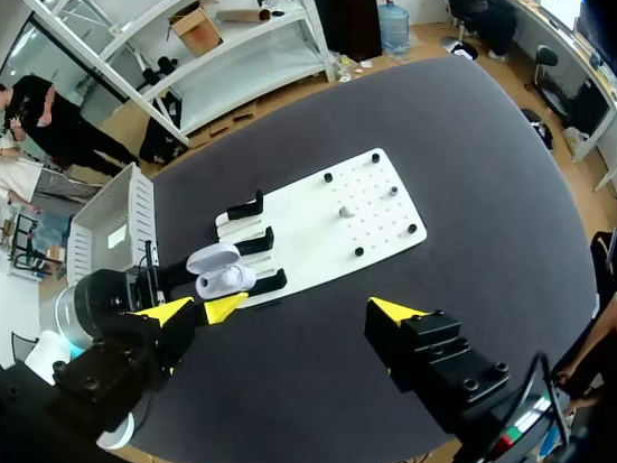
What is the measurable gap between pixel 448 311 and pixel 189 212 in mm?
462

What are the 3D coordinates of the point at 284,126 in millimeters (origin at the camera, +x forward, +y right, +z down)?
(413, -42, -198)

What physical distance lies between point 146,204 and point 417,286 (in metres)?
0.52

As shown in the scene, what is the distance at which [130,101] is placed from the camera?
2.15 m

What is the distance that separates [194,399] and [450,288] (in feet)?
1.47

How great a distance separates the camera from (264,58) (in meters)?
1.39

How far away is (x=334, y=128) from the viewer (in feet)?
1.27

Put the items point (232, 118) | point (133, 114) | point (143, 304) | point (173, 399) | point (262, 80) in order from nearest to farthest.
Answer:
point (143, 304) → point (173, 399) → point (262, 80) → point (232, 118) → point (133, 114)

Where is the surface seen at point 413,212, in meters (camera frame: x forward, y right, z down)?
(0.313, 0.150, -0.026)

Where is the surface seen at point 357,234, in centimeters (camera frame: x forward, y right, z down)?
(32.4, 6.8, 0.5)

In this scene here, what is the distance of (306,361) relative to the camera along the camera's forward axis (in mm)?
294

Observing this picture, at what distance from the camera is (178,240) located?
1.305 ft

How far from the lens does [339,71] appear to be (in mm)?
1286

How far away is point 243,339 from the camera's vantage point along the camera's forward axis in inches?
12.65

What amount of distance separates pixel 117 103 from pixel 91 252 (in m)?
3.42

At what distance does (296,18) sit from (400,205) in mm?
1250

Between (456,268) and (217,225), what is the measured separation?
14.88 inches

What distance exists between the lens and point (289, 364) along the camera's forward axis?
0.30 m

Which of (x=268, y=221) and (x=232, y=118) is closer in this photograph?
(x=268, y=221)

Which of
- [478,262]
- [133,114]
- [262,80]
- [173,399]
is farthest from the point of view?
[133,114]

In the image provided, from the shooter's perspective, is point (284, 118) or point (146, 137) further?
point (146, 137)

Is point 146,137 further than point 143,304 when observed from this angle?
Yes

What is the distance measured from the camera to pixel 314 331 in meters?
0.30
